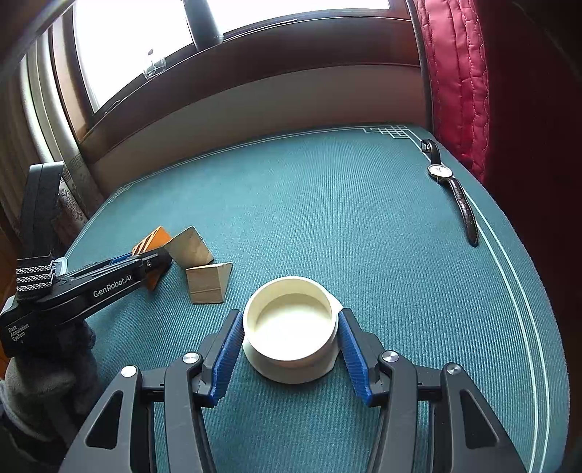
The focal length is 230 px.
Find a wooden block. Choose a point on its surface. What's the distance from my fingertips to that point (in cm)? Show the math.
Where the fingertips would meet: pixel (294, 317), depth ≈ 12.9 cm
Wooden block: pixel (207, 281), depth ≈ 15.6 cm
Forward = object depth − fingertip depth = 15.6 − 12.9 = 2.7 cm
Right of the fingertips ≈ -6.3 cm
Down from the fingertips ≈ -1.8 cm
Distance = √(forward² + right² + down²) = √(2.7² + (-6.3)² + (-1.8)²) = 7.1 cm
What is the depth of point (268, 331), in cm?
11.5
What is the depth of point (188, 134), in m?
0.441
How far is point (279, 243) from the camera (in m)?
0.183
